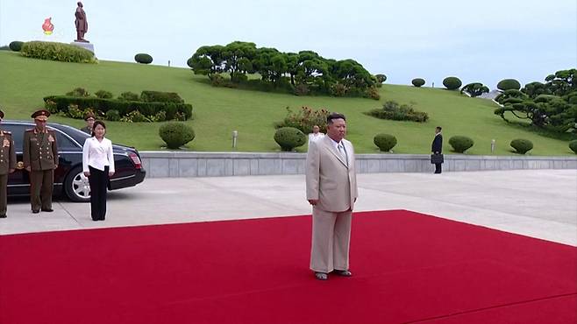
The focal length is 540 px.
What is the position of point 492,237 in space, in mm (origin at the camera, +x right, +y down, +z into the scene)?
(2588, 963, 6797)

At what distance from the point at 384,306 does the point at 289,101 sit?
26.0 metres

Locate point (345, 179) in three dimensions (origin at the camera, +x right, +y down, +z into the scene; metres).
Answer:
(0.52, 0.15, 4.81)

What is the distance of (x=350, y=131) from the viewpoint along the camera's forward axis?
23.5 meters

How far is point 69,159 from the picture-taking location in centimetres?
897

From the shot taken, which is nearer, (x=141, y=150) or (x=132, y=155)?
(x=132, y=155)

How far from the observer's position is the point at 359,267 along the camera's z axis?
17.0ft

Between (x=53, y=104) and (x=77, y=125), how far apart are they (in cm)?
194

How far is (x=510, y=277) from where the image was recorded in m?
4.95

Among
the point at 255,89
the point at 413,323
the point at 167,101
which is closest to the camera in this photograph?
the point at 413,323

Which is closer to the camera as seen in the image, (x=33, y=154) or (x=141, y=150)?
(x=33, y=154)

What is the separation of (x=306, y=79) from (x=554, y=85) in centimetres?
1969

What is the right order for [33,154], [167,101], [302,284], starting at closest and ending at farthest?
[302,284]
[33,154]
[167,101]

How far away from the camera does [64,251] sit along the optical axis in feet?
18.0

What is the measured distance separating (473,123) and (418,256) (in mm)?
25884

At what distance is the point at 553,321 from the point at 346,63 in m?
31.2

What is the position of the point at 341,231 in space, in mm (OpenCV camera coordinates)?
(485, 637, 4891)

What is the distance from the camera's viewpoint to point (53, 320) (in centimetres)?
356

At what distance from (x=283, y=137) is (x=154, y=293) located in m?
13.1

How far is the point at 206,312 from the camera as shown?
149 inches

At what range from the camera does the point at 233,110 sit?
80.8 feet

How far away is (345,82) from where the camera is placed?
34.0 meters

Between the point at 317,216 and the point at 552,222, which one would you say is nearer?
the point at 317,216
